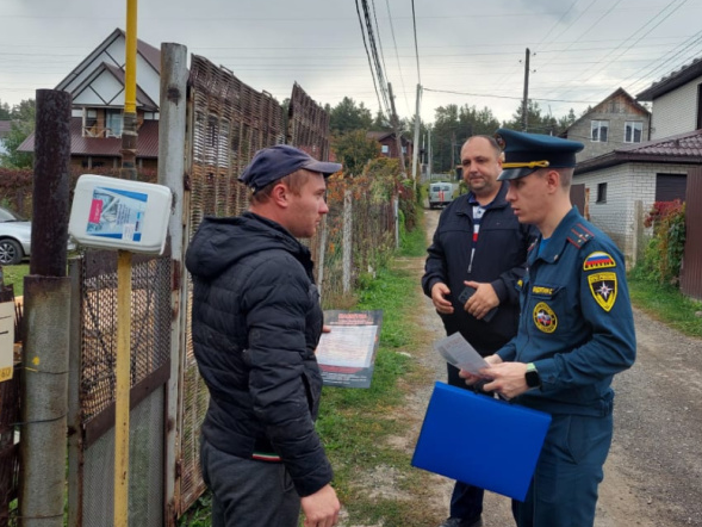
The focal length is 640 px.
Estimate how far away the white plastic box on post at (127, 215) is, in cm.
198.5
